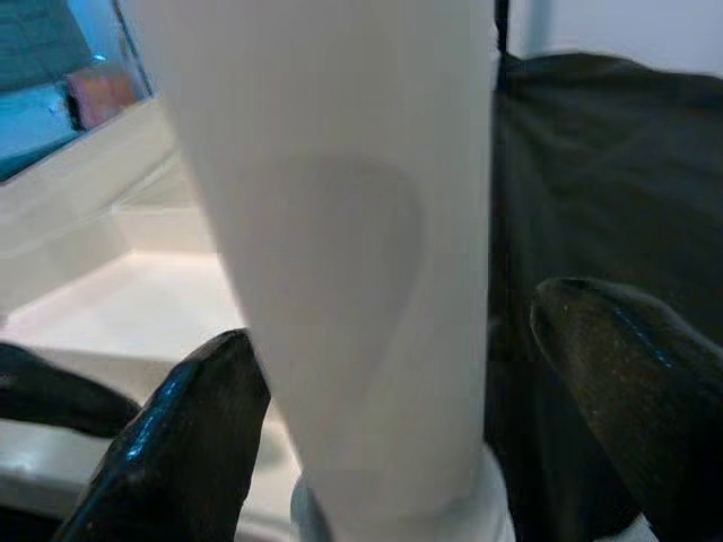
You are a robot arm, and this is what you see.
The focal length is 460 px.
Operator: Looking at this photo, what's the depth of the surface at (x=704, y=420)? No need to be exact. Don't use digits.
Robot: Six centimetres.
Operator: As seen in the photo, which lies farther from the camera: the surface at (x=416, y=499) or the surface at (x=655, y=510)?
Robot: The surface at (x=416, y=499).
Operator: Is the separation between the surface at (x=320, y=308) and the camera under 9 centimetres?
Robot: Yes.
